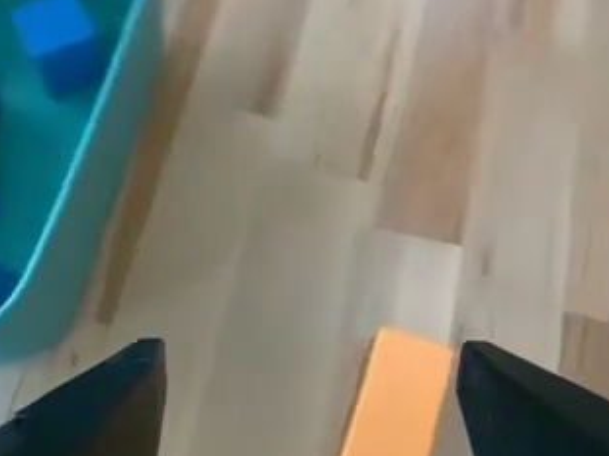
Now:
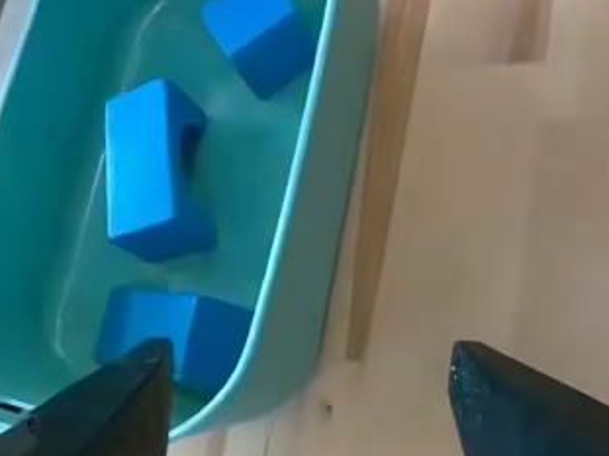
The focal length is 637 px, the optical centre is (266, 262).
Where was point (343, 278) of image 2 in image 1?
[103, 258]
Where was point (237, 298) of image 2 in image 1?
[8, 262]
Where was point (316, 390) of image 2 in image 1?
[68, 344]
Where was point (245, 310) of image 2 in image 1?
[13, 272]
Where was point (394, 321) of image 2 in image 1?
[139, 295]
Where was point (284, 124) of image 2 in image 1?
[71, 124]
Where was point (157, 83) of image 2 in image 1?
out of view
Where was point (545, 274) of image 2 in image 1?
[254, 271]
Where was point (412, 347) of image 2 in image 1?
[150, 316]
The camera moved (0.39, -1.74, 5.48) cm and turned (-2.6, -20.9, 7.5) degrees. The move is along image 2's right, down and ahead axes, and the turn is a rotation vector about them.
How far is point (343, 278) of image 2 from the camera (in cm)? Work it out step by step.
In image 1: (103, 258)
Lens distortion: small
With the camera's turn undone = (103, 258) rotated by (2.6, 20.9, -7.5) degrees = (337, 235)
Shift in y = 235 - 278 = -43 px
Pixels from centre = 235 - 262 = -27 px
Depth = (focal length * move down - pixels from centre * move ahead) / shift = (637 * (-1.74) - (-27) * 5.48) / (-43) = (-1108.38 - (-147.96)) / (-43) = -960.42 / (-43) = 22.3 cm
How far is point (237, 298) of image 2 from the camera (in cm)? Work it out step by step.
In image 1: (8, 262)
Lens distortion: small
With the camera's turn undone = (8, 262) rotated by (2.6, 20.9, -7.5) degrees = (253, 251)
Shift in y = 251 - 298 = -47 px
Pixels from centre = 251 - 262 = -11 px
Depth = (focal length * move down - pixels from centre * move ahead) / shift = (637 * (-1.74) - (-11) * 5.48) / (-47) = (-1108.38 - (-60.28)) / (-47) = -1048.1 / (-47) = 22.3 cm
